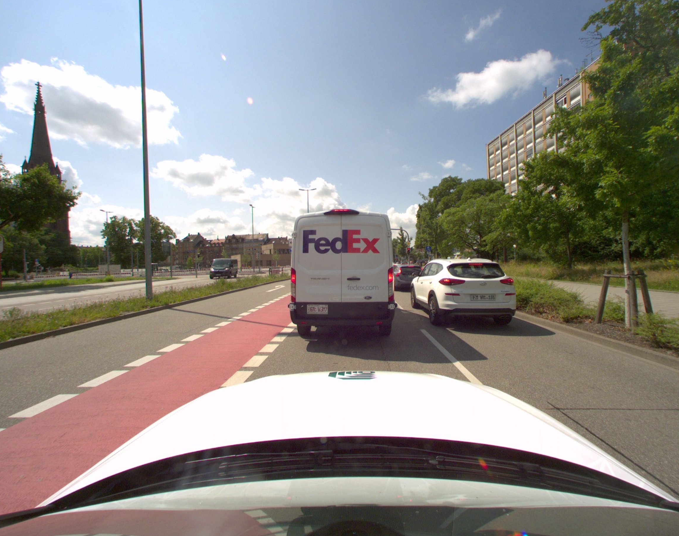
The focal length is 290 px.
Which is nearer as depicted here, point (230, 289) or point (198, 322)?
point (198, 322)

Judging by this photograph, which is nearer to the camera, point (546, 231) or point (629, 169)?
point (629, 169)

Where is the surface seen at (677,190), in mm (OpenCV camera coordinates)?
(14959, -3411, 12157)

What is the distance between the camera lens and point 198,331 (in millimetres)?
6750

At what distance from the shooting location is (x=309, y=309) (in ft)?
16.8

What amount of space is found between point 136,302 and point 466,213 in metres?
28.6

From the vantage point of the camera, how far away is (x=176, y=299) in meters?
11.3

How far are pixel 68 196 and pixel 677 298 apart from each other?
1511 inches

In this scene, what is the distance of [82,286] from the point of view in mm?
23345

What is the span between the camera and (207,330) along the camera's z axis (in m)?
6.82

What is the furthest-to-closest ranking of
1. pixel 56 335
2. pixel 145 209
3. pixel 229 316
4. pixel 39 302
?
pixel 39 302
pixel 145 209
pixel 229 316
pixel 56 335

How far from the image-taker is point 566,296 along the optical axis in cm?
756

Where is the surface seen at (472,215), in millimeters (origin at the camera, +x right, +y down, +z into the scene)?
(14465, -5615, 30595)

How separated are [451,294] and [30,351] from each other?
8177mm

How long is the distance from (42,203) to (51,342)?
26490mm

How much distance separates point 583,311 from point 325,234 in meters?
6.34

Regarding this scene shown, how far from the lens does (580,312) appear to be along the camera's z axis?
6.62 metres

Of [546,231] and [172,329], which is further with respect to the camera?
[546,231]

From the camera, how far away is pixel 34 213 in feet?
75.8

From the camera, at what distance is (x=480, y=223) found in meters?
31.2

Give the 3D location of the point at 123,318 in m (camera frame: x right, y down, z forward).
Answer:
(-6.10, 1.41, 8.29)

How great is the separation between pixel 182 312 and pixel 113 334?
9.70ft

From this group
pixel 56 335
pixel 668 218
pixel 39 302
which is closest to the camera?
pixel 56 335
